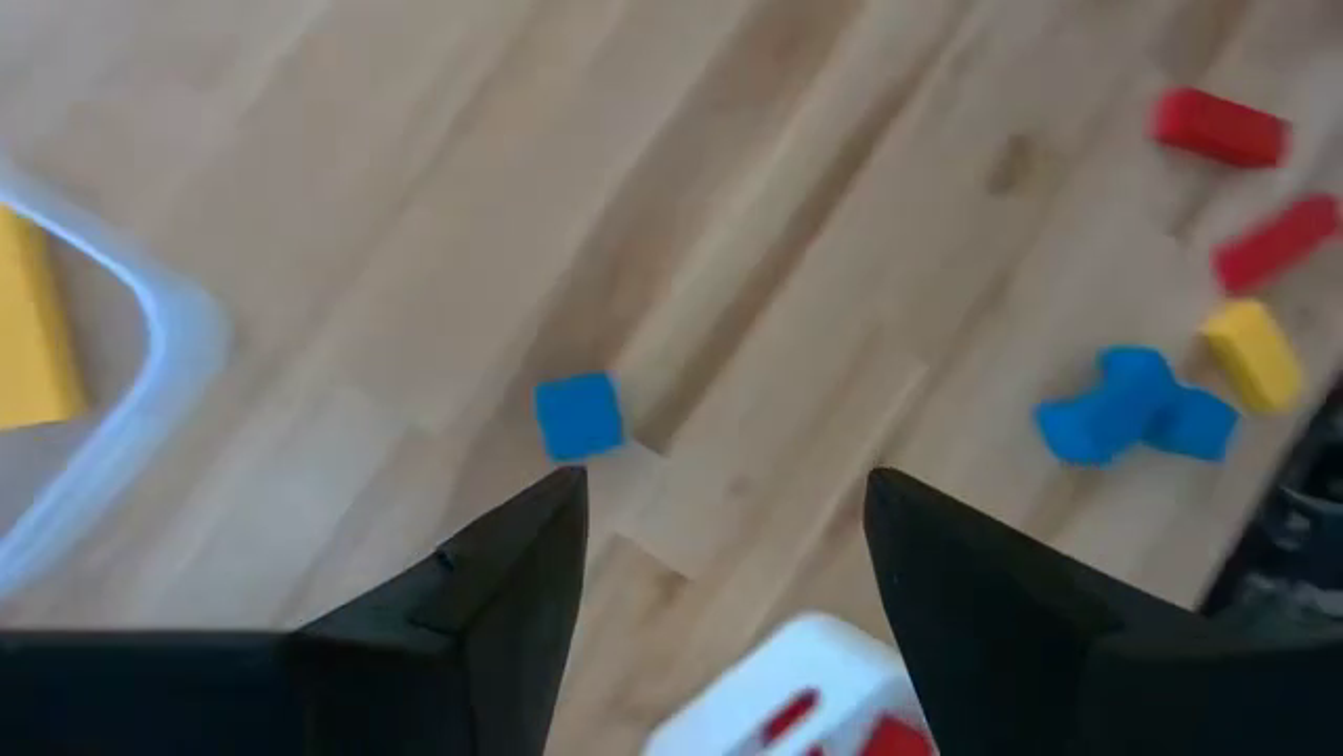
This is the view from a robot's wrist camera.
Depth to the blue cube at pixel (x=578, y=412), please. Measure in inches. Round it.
It's 11 in away.
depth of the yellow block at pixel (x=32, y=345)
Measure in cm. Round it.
Roughly 24 cm from the viewpoint.
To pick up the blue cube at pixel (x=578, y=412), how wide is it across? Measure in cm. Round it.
Something like 3 cm.
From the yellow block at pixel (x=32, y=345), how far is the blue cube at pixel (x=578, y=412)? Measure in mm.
roughly 195 mm
